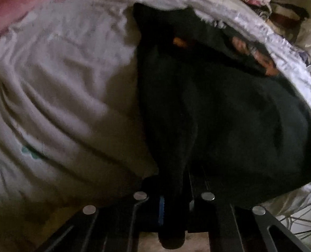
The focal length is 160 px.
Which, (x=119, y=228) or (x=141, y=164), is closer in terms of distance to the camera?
(x=119, y=228)

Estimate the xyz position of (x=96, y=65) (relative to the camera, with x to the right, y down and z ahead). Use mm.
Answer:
(-78, -77, 192)

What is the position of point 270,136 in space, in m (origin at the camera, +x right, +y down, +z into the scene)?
(0.171, 0.017, 0.199)

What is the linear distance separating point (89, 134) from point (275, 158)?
238 millimetres

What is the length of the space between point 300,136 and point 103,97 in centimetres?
34.8

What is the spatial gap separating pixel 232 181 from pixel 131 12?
364 millimetres

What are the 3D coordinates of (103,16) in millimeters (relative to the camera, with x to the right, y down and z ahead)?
(-113, -223, 269)

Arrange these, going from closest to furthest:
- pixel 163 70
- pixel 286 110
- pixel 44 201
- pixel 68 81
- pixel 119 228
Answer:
pixel 119 228
pixel 44 201
pixel 68 81
pixel 163 70
pixel 286 110

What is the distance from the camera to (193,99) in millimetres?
186

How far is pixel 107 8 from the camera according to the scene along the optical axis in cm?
28.2

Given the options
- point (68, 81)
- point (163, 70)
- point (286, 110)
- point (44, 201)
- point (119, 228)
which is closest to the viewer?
point (119, 228)

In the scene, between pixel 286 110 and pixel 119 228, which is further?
pixel 286 110

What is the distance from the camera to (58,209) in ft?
0.379

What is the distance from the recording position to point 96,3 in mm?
286

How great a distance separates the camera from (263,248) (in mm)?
39

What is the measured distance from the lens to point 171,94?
0.176 metres

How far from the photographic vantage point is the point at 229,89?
8.46 inches

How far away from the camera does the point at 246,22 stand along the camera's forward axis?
561 mm

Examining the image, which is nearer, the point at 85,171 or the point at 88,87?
the point at 85,171

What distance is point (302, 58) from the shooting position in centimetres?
109.2

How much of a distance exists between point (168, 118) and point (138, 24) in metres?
0.223

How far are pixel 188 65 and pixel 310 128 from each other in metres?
0.317
